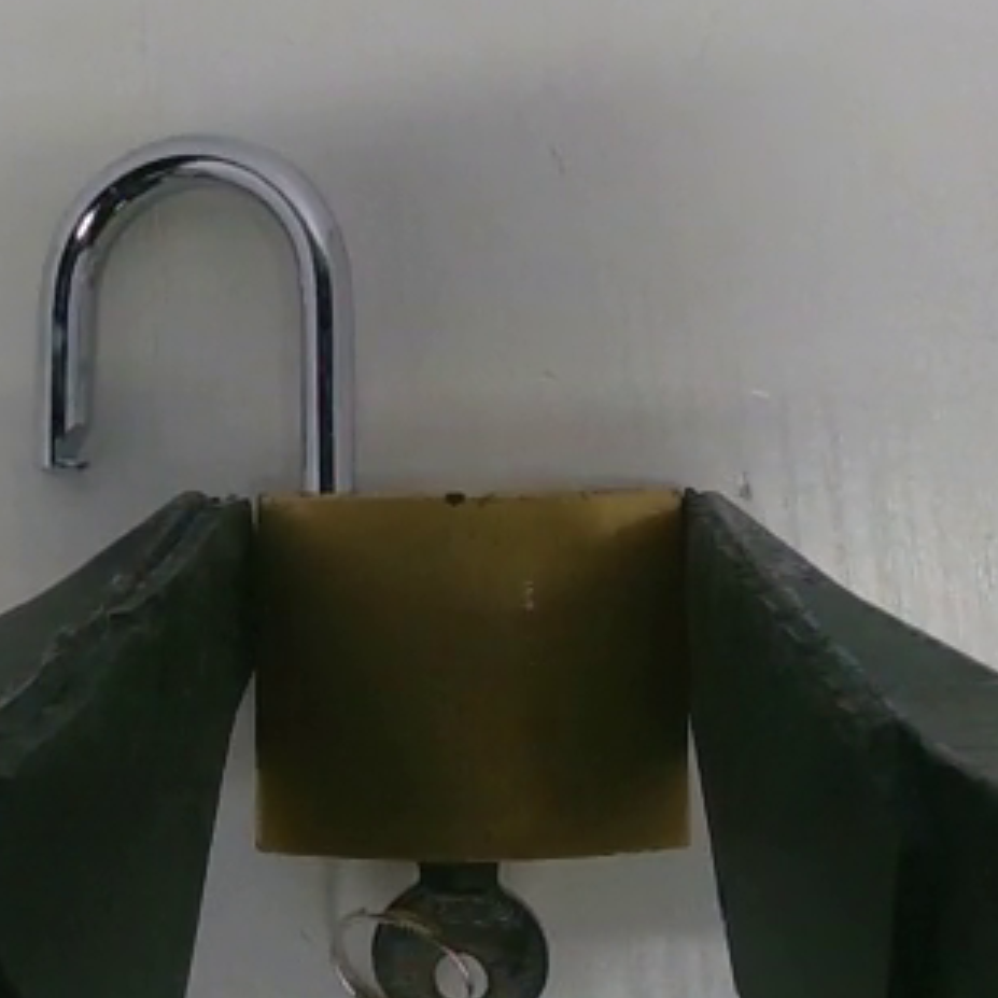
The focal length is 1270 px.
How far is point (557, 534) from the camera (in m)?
0.13
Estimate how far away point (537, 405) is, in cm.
15.2
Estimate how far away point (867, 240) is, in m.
0.15
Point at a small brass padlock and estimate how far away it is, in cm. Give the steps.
Pixel: (473, 696)
Edges: (256, 675), (686, 675)
Size in pixels = 686 - 256 = 430 px
True size ≈ 4.5 cm
Depth = focal length · true size / size in pixels = 1270 · 4.5 / 430 = 13.3 cm
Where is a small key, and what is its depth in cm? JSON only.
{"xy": [457, 970], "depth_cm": 13.8}
